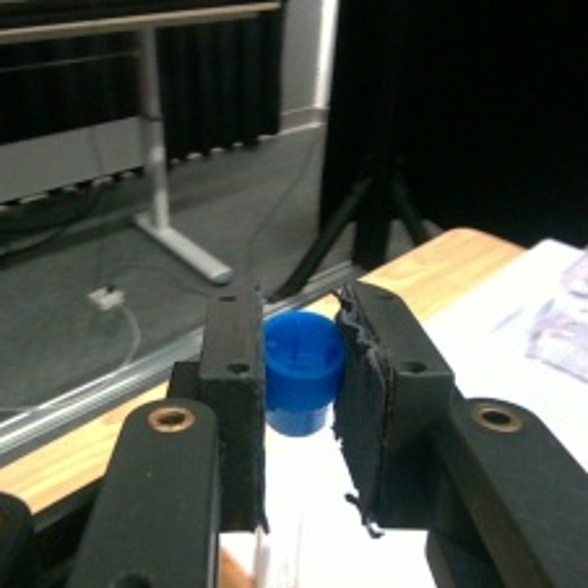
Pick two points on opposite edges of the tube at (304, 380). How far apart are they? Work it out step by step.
True span ~ 2.1 cm
Edges: (304, 310), (304, 435)
Apparent span = 435 - 310 = 125 px
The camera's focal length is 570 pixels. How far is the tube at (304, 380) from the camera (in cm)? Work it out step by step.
Depth = focal length * true span / apparent span = 570 * 2.1 / 125 = 9.6 cm
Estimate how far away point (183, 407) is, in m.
0.071
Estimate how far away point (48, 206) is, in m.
2.053
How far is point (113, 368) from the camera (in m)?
1.363
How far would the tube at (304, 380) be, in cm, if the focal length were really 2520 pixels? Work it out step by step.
Depth = focal length * true span / apparent span = 2520 * 2.1 / 125 = 42.3 cm
